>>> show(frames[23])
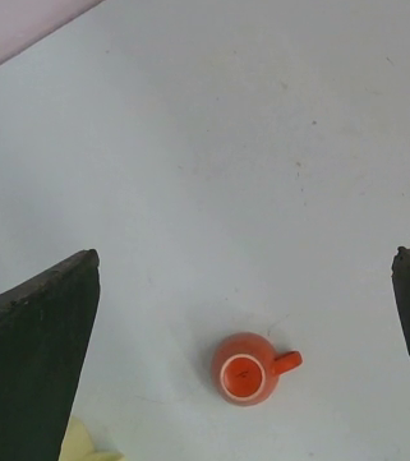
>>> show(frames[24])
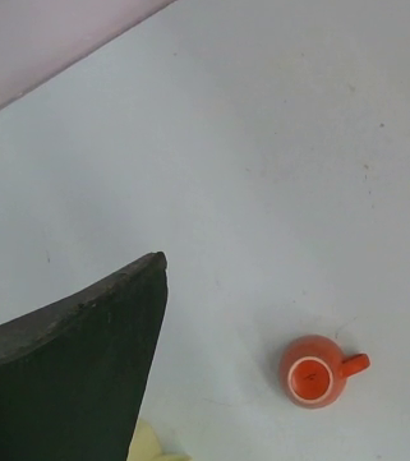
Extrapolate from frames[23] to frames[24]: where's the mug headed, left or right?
right
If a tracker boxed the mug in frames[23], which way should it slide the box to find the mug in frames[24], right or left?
right
